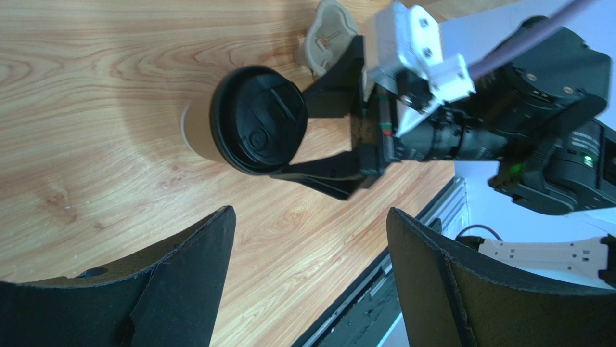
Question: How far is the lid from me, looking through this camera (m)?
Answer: 0.237 m

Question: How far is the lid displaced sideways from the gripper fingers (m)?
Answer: left: 0.042 m

